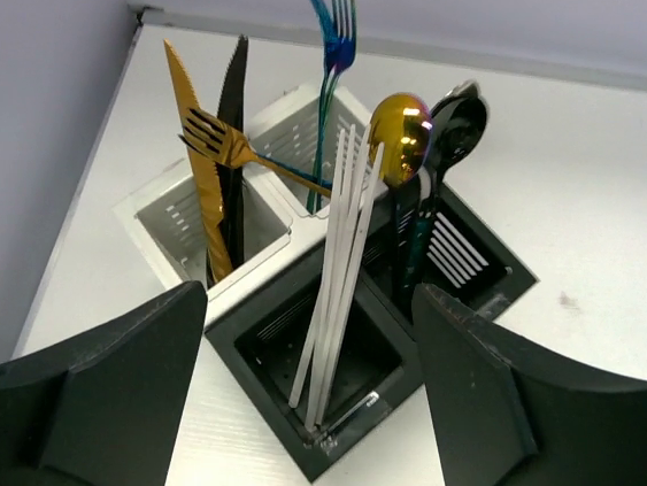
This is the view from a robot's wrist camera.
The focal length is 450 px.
Q1. What's the distance from my viewpoint to the gold spoon near column 399, row 141? [millimeters] Just the number.
A1. 269

Q2. What's the distance from my viewpoint to the spot at column 84, row 481? [millimeters] Just the number.
A2. 77

Q3. What's the distance from my viewpoint to the gold knife near column 209, row 197? [millimeters] Just the number.
A3. 310

Q4. What's the distance from my viewpoint to the blue fork near column 332, row 27? [millimeters] Just the number.
A4. 309

Q5. What's the distance from my viewpoint to the spot at column 597, row 360? [millimeters] Just the number.
A5. 395

Q6. What's the distance from my viewpoint to the spot at column 316, row 159? [millimeters] Just the number.
A6. 358

